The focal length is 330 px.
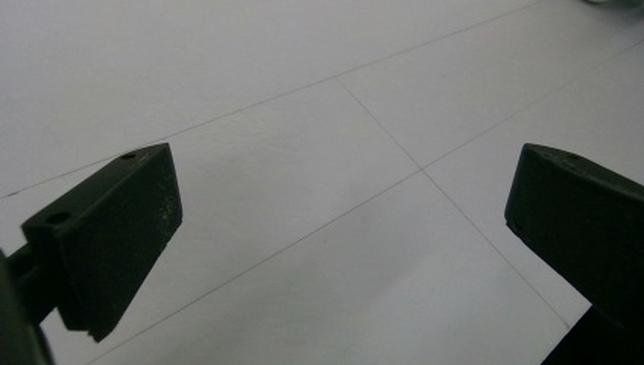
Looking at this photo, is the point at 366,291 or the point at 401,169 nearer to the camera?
the point at 366,291

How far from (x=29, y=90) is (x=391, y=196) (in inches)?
8.72

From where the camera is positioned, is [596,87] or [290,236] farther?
[596,87]

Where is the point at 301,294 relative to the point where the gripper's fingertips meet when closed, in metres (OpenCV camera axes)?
(-0.014, 0.056, 0.045)

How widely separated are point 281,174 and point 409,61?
0.483 feet

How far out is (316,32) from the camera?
10.34 inches

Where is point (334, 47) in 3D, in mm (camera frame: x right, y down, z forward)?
(10, -104, 255)

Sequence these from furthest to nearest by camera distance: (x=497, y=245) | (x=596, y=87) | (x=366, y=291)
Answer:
(x=596, y=87)
(x=497, y=245)
(x=366, y=291)

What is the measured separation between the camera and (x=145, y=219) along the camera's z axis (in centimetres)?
7.5

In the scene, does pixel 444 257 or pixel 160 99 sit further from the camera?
pixel 160 99

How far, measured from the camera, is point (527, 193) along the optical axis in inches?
3.13

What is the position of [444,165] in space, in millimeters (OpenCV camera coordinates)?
(77, -11, 207)

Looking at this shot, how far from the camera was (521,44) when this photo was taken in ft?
0.962

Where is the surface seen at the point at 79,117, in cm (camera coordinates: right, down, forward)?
(-14.0, -3.7, 18.8)

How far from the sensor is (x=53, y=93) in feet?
0.639

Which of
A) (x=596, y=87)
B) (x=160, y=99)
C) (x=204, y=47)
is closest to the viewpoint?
(x=160, y=99)

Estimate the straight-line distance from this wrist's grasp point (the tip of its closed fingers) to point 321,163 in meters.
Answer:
0.087

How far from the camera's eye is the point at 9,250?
0.146 m

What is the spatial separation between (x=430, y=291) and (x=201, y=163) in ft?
0.454

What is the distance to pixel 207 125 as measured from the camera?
0.198m

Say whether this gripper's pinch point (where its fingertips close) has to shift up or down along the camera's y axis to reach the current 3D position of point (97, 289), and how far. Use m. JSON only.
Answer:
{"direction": "down", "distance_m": 0.024}

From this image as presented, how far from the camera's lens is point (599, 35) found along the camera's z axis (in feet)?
1.050

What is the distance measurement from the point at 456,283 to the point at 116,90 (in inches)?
8.92

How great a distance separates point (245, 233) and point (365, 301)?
0.067 m

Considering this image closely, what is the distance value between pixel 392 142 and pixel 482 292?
10.0cm

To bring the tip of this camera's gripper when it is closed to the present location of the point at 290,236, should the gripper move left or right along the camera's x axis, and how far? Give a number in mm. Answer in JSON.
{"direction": "left", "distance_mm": 21}

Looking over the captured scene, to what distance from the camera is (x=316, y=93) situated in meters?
0.226
